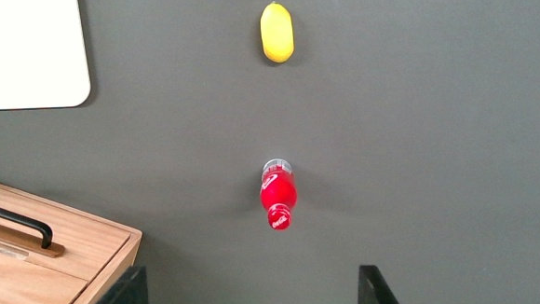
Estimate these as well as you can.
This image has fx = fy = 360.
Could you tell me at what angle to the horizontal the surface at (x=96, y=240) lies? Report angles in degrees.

88

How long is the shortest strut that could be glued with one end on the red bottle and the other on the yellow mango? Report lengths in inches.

6.2

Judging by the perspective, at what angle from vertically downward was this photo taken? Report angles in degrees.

13

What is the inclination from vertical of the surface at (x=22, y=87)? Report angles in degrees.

90

